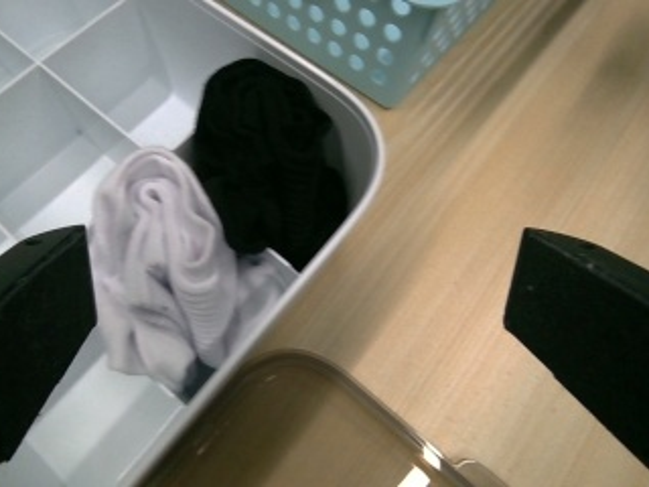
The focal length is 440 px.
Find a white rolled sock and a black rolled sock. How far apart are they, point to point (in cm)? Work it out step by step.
White rolled sock: pixel (157, 270), depth ≈ 15.2 cm
Black rolled sock: pixel (272, 153), depth ≈ 16.4 cm
Gap in the image plane ≈ 5.9 cm
Depth gap = 16.4 - 15.2 = 1.2 cm
Total distance = √(gap in the image plane² + depth gap²) = √(5.9² + 1.2²) = 6.0 cm
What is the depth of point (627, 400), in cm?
6.8
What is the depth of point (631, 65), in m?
0.275
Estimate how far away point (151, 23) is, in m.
0.225
